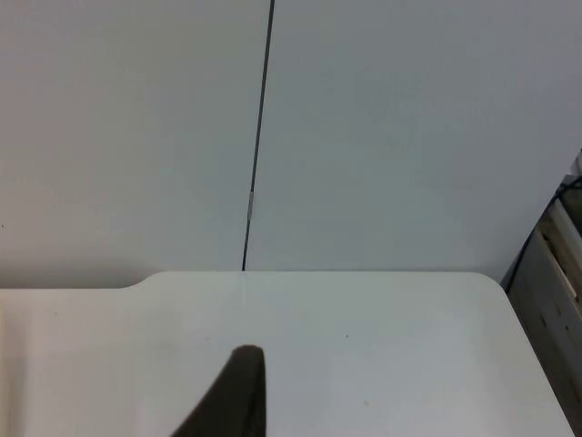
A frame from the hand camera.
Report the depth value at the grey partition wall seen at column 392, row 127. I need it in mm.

Roughly 637 mm.

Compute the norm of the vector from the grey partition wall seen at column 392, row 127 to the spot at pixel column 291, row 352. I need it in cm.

Roughly 30.0 cm.

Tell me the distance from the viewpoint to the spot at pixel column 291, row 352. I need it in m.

Roughly 0.695 m.

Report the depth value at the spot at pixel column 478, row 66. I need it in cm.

Roughly 59.4 cm.

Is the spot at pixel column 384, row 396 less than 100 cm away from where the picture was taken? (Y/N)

Y.

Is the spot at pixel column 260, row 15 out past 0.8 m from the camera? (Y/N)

N.

